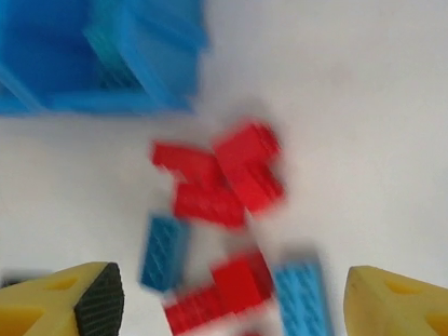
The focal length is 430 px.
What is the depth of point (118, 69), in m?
0.40
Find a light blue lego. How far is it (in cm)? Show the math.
Pixel: (306, 318)
Edges: (281, 314), (327, 305)
Size in pixels = sqrt((327 - 281)^2 + (314 - 305)^2) = 47 px
Actual size ≈ 3.3 cm
Depth = focal length * actual size / size in pixels = 430 * 3.3 / 47 = 30.2 cm
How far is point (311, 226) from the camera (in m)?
0.32
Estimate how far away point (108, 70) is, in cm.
41.3
